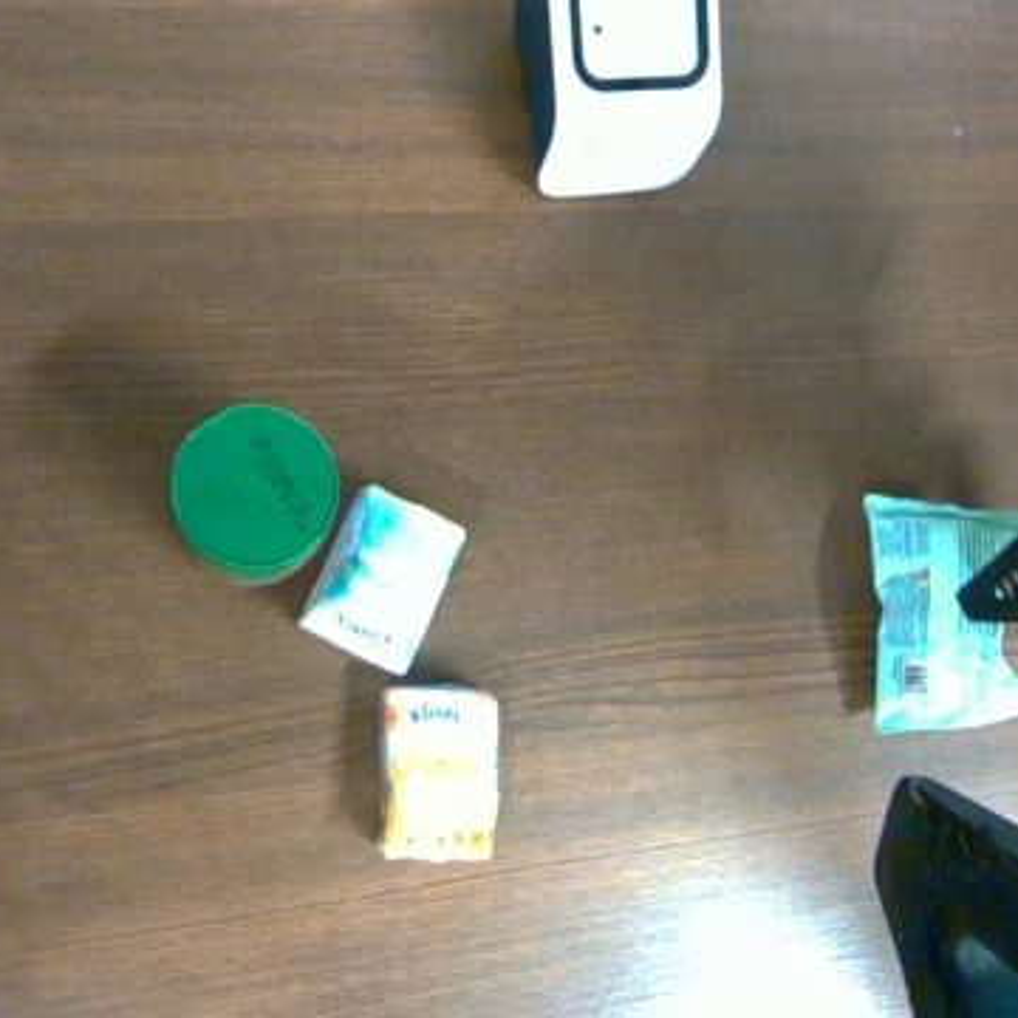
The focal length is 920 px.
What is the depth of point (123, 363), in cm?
44.1
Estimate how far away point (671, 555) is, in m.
0.483
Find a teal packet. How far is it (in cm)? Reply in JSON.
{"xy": [948, 682], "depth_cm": 46.5}
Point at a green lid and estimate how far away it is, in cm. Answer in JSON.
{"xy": [255, 482], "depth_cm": 36.3}
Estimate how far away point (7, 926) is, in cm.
39.3
